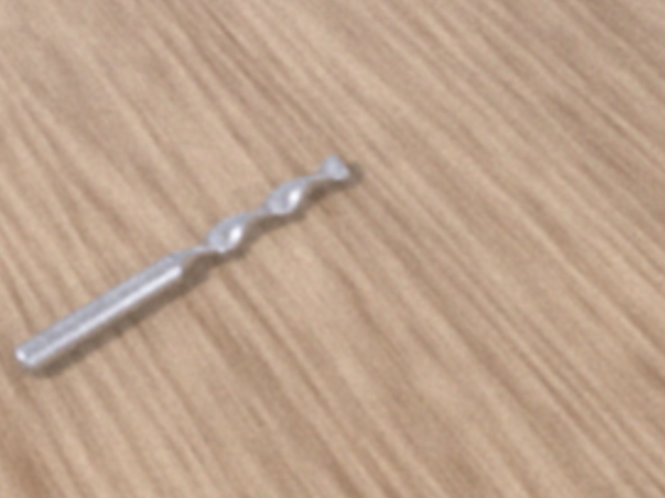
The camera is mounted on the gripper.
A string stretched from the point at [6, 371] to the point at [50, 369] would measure 0.6 centimetres.
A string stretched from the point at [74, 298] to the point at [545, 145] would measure 8.0 centimetres.
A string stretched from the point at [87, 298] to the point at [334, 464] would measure 4.4 centimetres.
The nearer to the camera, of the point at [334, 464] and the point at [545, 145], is the point at [334, 464].
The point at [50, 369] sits 18.3 centimetres from the camera.
